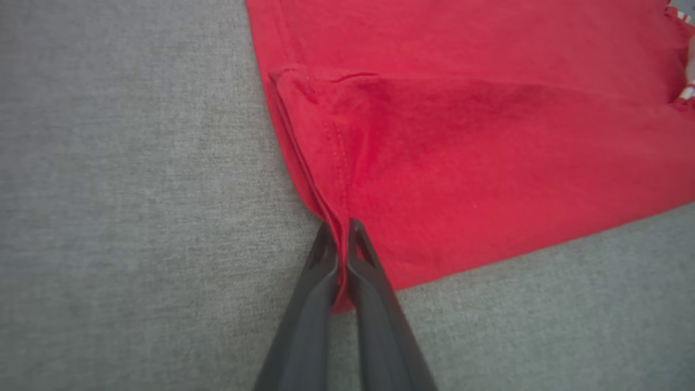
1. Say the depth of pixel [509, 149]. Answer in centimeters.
Roughly 14.8 cm
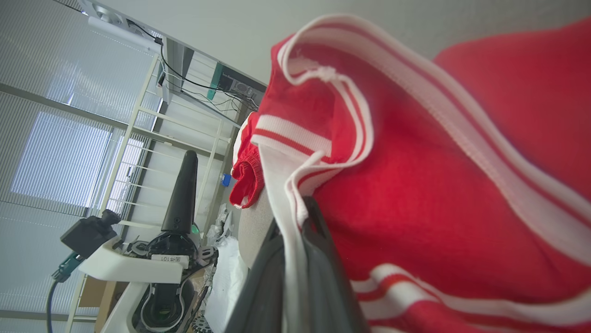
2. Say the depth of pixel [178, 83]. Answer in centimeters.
Roughly 136.1 cm
